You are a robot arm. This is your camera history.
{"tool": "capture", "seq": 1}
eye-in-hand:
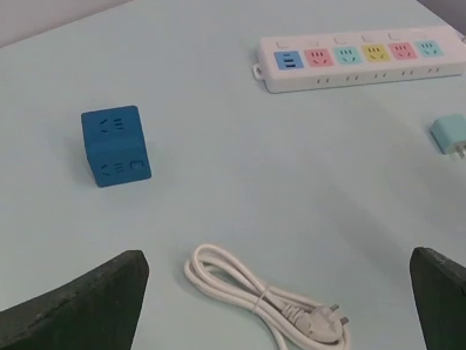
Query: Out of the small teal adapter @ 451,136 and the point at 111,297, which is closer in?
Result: the point at 111,297
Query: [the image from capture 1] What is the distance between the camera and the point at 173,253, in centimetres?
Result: 48.1 cm
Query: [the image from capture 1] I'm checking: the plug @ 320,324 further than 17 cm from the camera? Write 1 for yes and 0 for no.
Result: 1
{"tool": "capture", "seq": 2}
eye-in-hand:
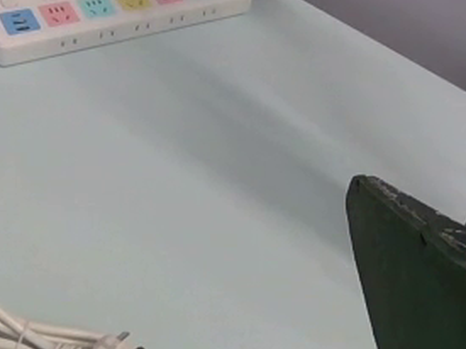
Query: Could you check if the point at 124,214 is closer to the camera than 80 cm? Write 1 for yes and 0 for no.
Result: 1
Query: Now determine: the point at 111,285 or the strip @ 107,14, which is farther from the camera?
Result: the strip @ 107,14
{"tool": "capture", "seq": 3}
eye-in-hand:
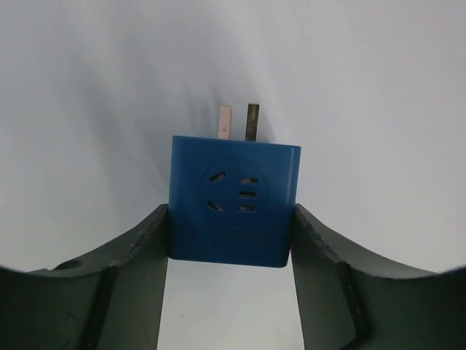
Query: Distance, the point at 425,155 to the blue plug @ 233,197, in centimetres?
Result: 15.9 cm
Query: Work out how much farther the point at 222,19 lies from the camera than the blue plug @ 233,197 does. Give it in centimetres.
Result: 4.5 cm
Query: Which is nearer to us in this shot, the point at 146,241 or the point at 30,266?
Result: the point at 146,241
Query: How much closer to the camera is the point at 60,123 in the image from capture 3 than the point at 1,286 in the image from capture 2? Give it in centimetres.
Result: 32.1 cm
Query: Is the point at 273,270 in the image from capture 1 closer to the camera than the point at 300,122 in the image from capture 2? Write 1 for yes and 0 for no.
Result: 1
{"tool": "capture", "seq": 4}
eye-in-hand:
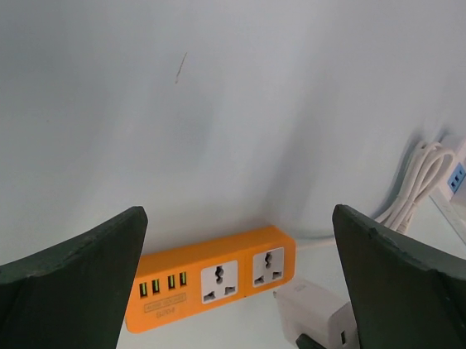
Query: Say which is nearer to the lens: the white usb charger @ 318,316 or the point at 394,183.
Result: the white usb charger @ 318,316
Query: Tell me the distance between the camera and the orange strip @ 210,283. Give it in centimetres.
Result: 27.2 cm
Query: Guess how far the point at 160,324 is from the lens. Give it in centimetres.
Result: 26.1 cm
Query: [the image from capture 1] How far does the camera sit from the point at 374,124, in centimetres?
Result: 59.3 cm
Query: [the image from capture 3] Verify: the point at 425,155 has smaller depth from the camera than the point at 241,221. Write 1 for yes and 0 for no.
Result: 0
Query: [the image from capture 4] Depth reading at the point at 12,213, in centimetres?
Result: 22.0 cm
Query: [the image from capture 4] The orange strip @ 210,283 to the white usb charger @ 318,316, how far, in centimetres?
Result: 9.0 cm
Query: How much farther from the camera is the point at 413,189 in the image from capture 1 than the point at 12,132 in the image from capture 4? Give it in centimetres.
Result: 32.7 cm
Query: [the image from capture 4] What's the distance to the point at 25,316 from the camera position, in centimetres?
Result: 7.1 cm
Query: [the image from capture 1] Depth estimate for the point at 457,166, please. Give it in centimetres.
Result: 55.9 cm
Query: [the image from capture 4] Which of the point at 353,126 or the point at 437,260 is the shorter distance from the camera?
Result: the point at 437,260
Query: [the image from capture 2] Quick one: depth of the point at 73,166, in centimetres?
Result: 57.6 cm
